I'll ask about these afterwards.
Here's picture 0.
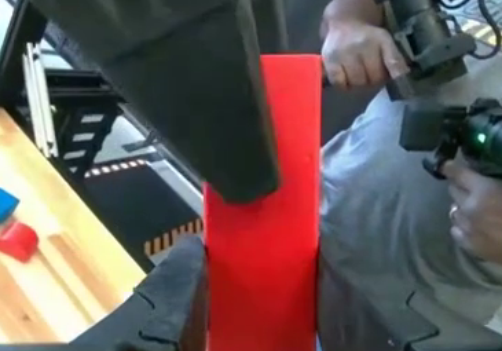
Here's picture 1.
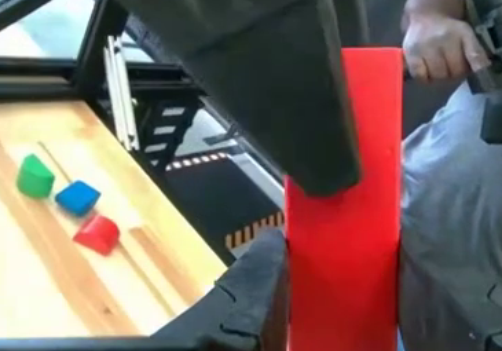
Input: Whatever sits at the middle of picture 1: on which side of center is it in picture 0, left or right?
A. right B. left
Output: B
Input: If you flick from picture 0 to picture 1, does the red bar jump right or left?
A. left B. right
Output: B
